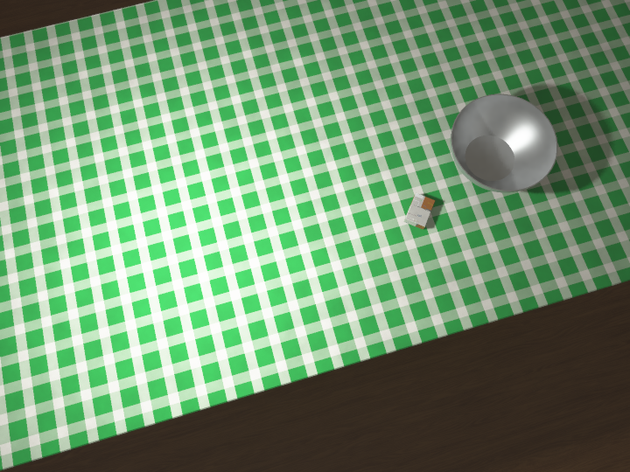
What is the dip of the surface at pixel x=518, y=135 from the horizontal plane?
48 deg
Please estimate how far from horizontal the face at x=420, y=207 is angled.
0 deg
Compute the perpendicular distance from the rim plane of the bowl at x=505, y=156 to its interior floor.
7.2 cm
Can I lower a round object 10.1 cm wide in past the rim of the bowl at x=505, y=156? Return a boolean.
true
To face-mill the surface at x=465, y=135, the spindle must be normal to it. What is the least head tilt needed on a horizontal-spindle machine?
43 deg
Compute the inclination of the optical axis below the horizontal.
75 deg
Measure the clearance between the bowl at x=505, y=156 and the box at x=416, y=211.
6.7 cm
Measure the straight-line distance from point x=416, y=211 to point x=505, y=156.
21.7 cm
